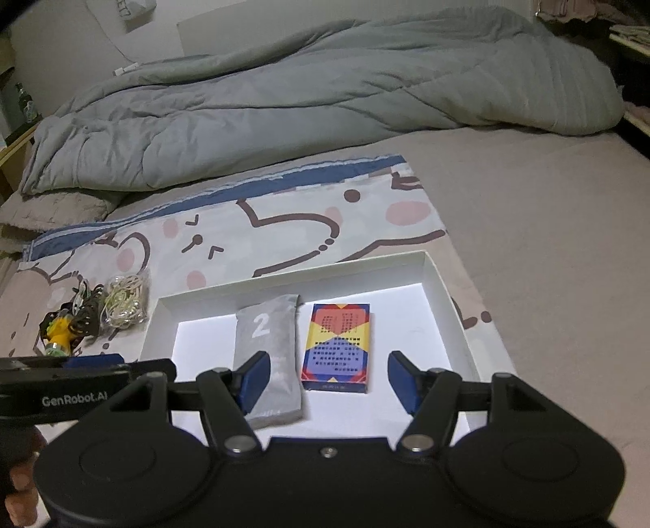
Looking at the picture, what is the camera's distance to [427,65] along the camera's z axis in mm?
534

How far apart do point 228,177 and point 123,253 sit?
0.896 feet

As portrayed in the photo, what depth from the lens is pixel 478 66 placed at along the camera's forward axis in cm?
53.6

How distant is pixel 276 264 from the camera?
395mm

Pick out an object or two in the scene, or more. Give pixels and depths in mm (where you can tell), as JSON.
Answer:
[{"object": "grey pouch", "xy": [270, 345]}, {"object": "colourful card pack", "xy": [337, 347], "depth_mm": 279}, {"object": "white box", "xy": [443, 293], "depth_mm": 277}]

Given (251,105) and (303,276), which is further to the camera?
(251,105)

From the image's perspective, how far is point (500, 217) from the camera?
407 mm

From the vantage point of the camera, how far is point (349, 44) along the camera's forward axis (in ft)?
2.178

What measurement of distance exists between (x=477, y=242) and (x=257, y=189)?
36.2 centimetres

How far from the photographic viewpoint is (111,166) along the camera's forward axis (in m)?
0.524

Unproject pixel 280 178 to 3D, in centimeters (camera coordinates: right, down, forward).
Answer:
(-9.3, -18.6, 52.0)

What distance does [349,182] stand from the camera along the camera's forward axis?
0.458m

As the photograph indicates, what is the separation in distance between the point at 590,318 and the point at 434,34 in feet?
2.772

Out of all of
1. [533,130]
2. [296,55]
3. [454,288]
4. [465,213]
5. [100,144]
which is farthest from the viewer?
[296,55]

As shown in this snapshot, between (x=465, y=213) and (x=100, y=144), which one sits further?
(x=100, y=144)

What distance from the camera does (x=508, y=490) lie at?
3.7 cm

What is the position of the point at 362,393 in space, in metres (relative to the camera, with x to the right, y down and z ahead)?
(0.028, 0.102, 0.265)

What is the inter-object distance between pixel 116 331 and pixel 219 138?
1.425 ft
